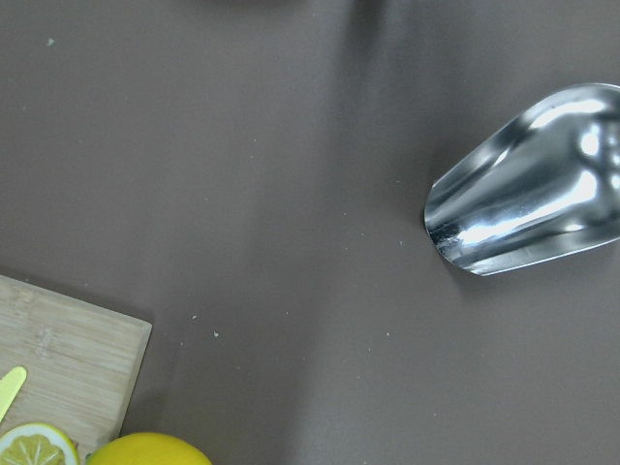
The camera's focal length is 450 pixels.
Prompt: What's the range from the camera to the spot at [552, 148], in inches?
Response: About 11.5 inches.

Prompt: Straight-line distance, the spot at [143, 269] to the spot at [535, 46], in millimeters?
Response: About 323 millimeters.

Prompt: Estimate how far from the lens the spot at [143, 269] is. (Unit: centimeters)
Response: About 31.9 centimeters.

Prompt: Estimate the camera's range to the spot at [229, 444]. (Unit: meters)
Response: About 0.309 meters.

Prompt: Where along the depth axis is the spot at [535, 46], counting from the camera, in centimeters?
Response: About 32.1 centimeters.

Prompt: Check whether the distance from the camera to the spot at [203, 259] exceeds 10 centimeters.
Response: Yes.

